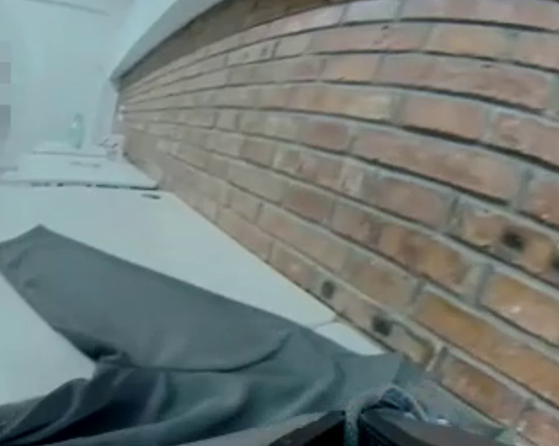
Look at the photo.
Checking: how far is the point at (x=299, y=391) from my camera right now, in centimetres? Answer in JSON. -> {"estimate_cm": 21.9}
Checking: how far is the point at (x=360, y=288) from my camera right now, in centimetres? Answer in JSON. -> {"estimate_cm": 36.5}
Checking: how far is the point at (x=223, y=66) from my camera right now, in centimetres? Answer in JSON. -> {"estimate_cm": 77.8}
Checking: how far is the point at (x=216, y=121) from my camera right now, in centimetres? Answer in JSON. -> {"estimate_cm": 76.2}
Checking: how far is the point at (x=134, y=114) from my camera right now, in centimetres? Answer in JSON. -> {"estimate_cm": 178.8}
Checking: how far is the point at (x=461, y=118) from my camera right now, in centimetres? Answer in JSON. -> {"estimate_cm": 27.5}
